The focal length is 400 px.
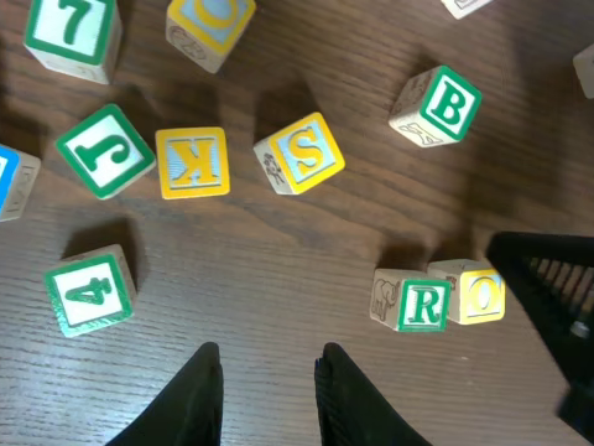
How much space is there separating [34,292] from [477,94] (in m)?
0.246

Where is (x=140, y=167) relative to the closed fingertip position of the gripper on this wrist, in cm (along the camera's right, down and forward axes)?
(-5.9, -5.7, 7.2)

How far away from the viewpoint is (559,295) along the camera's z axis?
193mm

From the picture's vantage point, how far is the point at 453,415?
0.884ft

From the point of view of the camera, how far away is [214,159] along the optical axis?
0.177 m

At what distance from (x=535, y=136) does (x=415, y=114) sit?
11.2 centimetres

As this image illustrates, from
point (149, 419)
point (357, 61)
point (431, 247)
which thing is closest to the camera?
point (149, 419)

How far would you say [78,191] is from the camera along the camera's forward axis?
0.186 meters

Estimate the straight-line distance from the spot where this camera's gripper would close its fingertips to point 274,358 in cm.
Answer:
13.8

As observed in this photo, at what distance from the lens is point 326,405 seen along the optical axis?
0.257ft

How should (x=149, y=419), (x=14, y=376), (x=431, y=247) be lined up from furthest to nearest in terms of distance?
(x=431, y=247) > (x=14, y=376) > (x=149, y=419)

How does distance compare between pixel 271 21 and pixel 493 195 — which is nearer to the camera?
pixel 271 21

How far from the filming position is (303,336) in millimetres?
231

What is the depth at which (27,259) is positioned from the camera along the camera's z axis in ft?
0.595

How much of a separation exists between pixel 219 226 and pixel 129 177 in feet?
0.189

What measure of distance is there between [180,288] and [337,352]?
0.136 metres

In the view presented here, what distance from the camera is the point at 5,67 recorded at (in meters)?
0.173

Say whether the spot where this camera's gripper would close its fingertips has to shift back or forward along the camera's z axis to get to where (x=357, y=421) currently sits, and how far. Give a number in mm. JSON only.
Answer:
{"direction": "back", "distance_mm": 32}

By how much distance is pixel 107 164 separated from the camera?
16.3cm

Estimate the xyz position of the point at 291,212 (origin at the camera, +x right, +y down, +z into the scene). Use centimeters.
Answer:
(-0.4, -0.6, 22.2)

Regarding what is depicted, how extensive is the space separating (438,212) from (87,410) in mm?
226

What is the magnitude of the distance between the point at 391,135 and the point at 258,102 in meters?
0.081

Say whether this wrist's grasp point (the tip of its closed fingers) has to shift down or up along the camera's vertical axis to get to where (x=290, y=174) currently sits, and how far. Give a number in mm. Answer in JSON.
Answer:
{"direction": "up", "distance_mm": 57}

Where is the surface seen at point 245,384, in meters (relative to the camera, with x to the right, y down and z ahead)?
(-0.029, 0.090, 0.222)

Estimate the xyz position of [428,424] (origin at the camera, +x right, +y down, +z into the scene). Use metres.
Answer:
(0.084, 0.129, 0.264)

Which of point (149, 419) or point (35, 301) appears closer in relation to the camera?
point (149, 419)

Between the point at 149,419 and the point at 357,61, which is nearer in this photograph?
the point at 149,419
